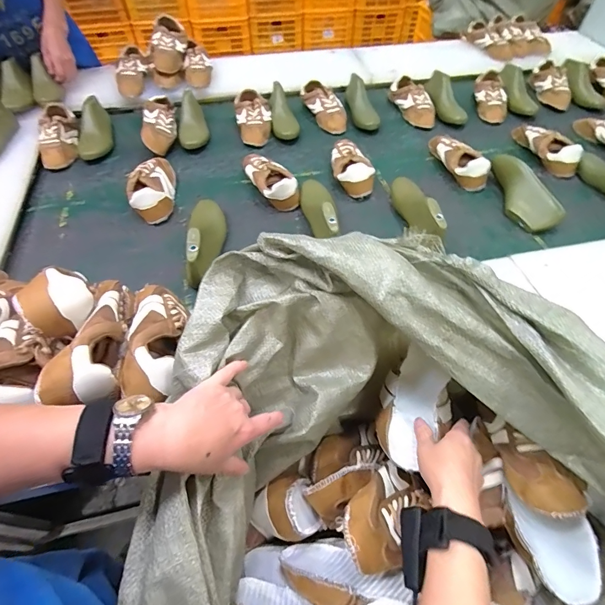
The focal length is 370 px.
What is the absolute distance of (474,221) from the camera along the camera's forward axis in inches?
35.57

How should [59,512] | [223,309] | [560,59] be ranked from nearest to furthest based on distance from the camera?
[223,309] → [59,512] → [560,59]

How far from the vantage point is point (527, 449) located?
1.415ft

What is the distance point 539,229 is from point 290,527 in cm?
83.9

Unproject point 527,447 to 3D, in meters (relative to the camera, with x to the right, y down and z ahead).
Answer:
(0.264, 0.170, 0.433)

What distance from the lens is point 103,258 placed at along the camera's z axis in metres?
0.813

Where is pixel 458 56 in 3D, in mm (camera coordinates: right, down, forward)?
(583, -919, 1372)

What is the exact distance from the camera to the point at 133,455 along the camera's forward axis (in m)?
0.282

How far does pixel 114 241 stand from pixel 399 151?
0.802m

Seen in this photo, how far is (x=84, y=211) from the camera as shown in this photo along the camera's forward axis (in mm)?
874

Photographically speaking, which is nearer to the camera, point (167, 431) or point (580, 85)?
point (167, 431)

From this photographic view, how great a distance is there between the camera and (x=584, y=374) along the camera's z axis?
0.331 m

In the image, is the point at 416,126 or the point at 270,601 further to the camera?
the point at 416,126

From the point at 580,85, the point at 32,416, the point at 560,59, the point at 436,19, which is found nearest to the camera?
the point at 32,416

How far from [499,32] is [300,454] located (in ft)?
5.557

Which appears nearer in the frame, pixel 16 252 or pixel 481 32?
pixel 16 252

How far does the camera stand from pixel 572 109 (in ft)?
4.059

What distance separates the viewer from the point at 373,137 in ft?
3.669

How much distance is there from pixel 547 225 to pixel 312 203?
1.831 ft

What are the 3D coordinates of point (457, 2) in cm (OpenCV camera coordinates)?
(67.3, -130.2, 159.5)

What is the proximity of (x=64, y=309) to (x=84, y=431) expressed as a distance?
8.86 inches

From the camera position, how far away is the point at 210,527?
1.207 ft

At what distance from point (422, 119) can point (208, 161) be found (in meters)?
0.646
